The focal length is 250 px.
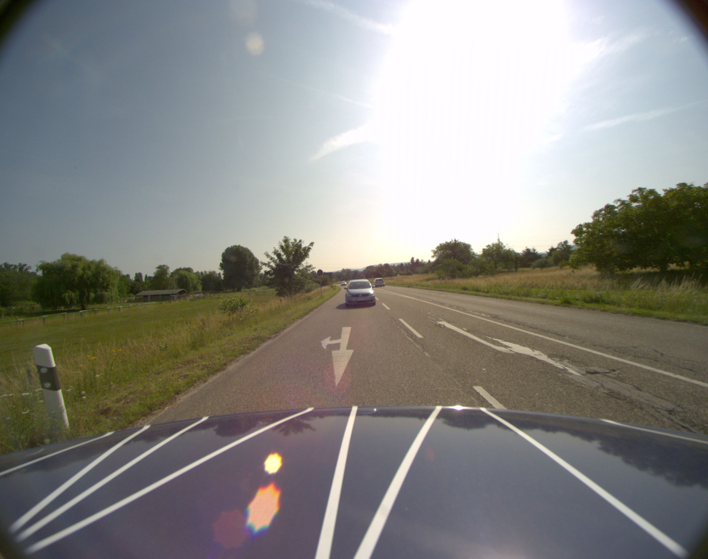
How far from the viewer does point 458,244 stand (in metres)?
62.5

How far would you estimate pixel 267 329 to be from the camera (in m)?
9.24

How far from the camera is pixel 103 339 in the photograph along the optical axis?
20.4 metres

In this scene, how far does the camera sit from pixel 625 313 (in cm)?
828

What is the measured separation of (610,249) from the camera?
71.2ft

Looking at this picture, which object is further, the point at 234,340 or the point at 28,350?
the point at 28,350

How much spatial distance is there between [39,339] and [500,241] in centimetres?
8095

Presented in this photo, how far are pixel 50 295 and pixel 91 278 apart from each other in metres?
8.24

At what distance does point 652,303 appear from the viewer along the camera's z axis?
9.37 m

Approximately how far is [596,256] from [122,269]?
94.2 metres

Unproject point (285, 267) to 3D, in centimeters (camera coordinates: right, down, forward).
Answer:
(-658, -138, 2342)

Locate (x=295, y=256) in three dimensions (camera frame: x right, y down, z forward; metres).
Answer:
(-5.86, -2.46, 24.24)

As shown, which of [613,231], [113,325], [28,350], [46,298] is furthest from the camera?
[46,298]

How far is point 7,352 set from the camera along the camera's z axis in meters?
17.8

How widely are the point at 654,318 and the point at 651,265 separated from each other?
63.3 ft

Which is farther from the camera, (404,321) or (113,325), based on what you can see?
(113,325)

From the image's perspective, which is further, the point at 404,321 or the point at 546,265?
the point at 546,265

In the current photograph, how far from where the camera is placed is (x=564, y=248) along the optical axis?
5754cm

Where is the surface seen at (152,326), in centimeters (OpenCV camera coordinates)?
(-2140, 465, 2625)

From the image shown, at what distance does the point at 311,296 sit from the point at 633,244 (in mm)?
27473

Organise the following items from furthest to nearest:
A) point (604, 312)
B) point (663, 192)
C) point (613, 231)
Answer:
point (613, 231)
point (663, 192)
point (604, 312)

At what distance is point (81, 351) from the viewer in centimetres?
1591

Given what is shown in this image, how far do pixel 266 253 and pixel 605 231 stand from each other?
29.6m
